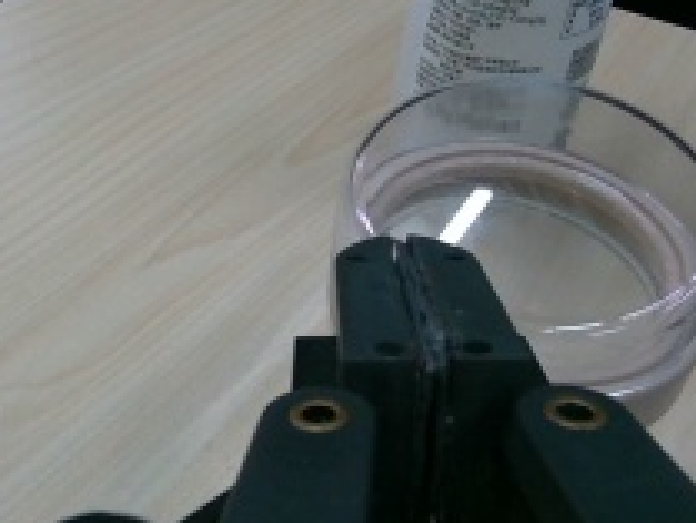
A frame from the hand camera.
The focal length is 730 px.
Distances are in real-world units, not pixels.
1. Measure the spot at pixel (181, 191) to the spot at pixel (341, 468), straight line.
0.257 m
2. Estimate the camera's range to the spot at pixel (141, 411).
0.228 m
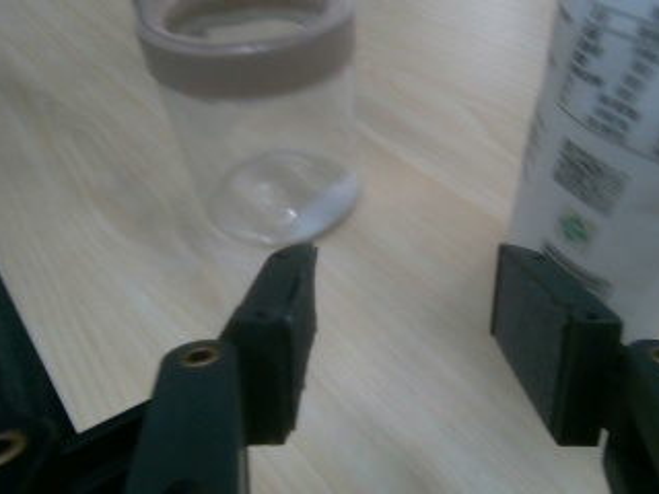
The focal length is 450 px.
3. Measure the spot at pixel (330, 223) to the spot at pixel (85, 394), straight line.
0.118 m
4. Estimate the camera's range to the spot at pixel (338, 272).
0.198 m
